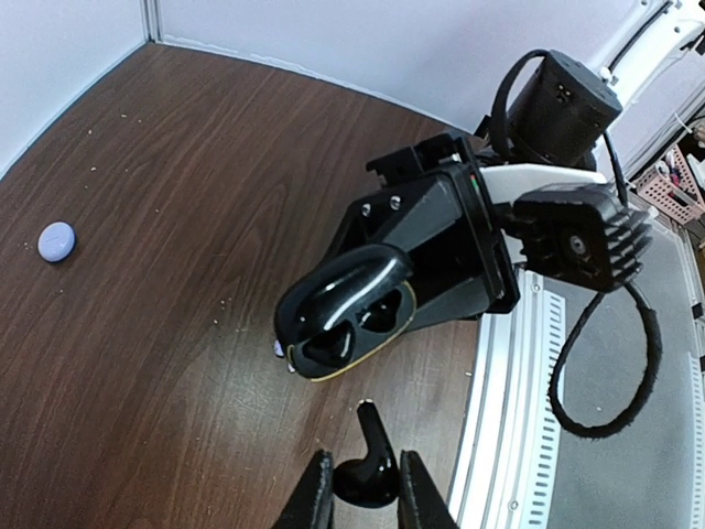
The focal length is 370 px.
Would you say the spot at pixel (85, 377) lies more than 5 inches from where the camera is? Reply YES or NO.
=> YES
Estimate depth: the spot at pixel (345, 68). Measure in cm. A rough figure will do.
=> ~61 centimetres
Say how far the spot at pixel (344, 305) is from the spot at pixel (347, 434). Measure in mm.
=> ~253 millimetres
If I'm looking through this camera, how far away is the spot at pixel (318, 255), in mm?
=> ~412 millimetres
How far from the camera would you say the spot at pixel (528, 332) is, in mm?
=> ~424 millimetres
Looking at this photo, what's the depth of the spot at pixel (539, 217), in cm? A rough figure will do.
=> ~13 centimetres
